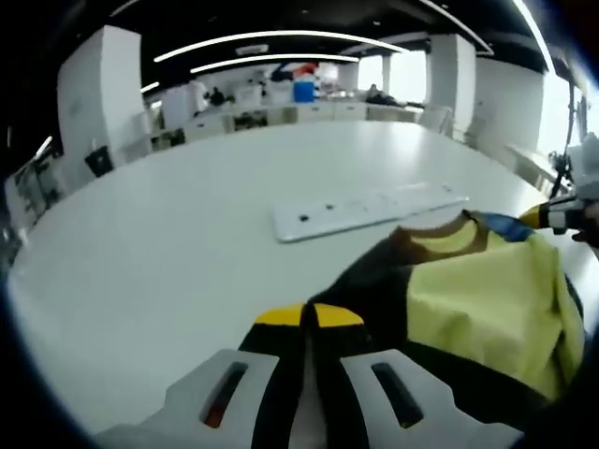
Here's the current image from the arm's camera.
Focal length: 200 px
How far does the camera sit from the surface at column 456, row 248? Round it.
The depth of the surface at column 456, row 248 is 15 cm.
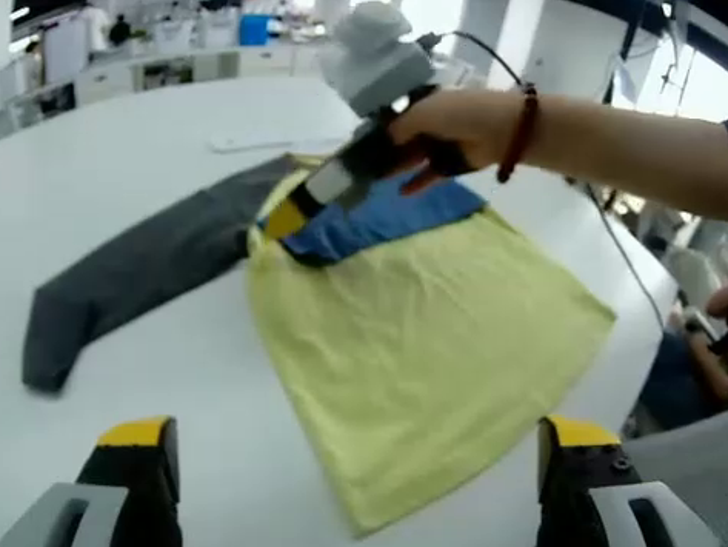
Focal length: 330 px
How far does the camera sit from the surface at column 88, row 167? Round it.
The depth of the surface at column 88, row 167 is 36 cm.
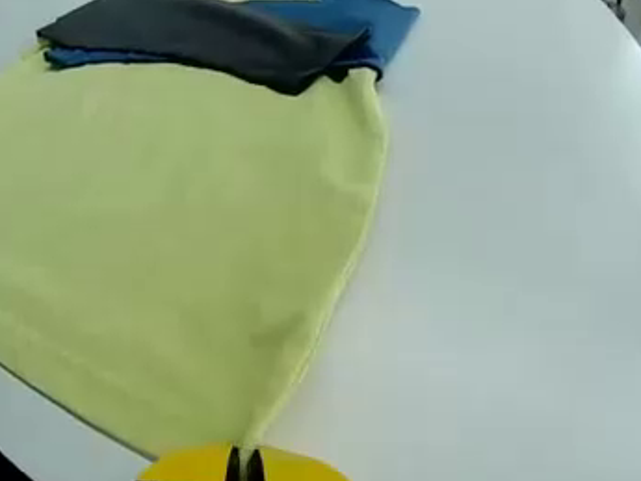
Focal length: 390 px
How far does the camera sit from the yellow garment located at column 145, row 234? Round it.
The depth of the yellow garment located at column 145, row 234 is 15 cm.
